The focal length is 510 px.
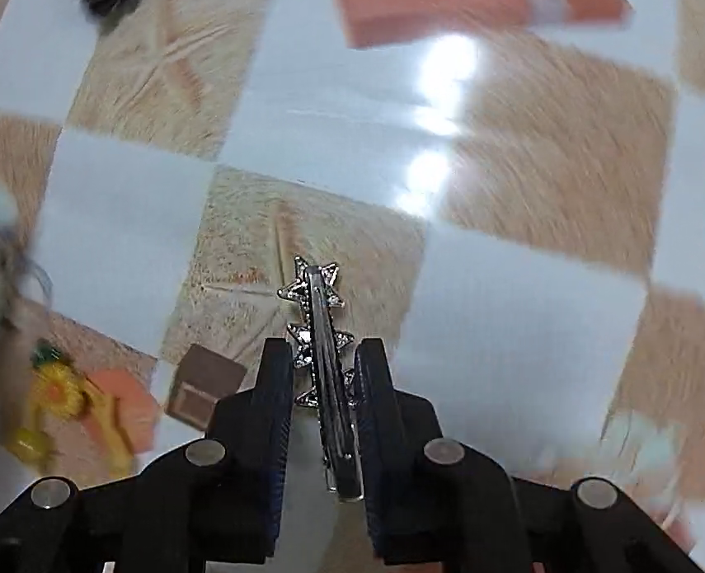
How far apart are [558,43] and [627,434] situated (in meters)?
0.129

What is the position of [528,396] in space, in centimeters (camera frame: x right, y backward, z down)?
(5.4, -14.7, 3.4)

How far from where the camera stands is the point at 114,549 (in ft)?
0.209

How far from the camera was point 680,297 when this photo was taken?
14.1 cm

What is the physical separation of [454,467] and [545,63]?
0.423 ft

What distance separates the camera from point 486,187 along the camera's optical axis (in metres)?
0.147

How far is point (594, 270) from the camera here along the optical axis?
0.144 meters

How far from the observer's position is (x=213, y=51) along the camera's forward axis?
15.7 cm

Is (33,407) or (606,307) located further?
(33,407)

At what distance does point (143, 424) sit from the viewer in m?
0.159

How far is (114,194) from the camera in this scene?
161mm

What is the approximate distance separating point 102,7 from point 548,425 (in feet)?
0.712

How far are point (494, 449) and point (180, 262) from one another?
4.58 inches

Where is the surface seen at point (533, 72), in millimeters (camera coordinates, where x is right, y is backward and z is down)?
(59, -145, -67)

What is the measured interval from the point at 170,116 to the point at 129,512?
0.440 ft

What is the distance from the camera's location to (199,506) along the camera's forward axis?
74mm

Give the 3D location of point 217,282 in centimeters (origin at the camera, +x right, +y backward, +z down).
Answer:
(-4.3, -15.7, -0.1)

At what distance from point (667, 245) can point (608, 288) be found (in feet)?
0.085

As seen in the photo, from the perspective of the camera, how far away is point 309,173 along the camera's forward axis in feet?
0.503

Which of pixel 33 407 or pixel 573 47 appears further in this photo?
pixel 33 407
